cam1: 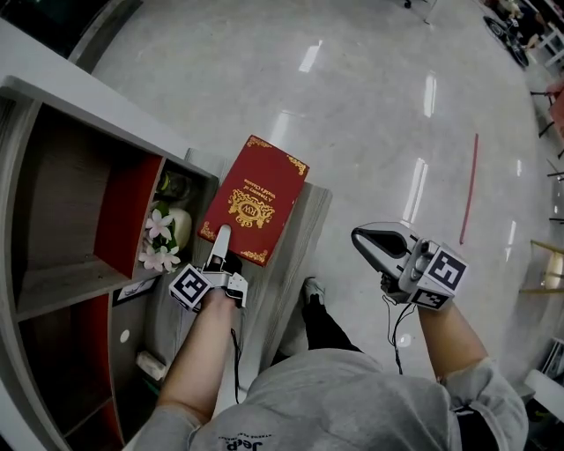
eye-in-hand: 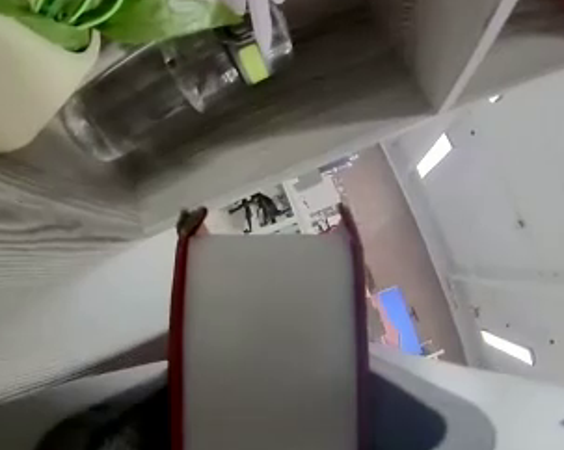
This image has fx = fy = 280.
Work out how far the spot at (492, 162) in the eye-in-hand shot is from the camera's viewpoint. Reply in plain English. It's roughly 272 cm from the lens.
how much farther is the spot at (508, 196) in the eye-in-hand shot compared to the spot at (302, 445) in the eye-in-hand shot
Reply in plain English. About 257 cm further away.
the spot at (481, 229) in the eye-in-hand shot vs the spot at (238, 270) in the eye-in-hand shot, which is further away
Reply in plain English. The more distant is the spot at (481, 229) in the eye-in-hand shot.
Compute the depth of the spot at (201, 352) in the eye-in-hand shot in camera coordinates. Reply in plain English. 8 cm or so.
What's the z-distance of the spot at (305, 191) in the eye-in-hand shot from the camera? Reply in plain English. 241 cm.
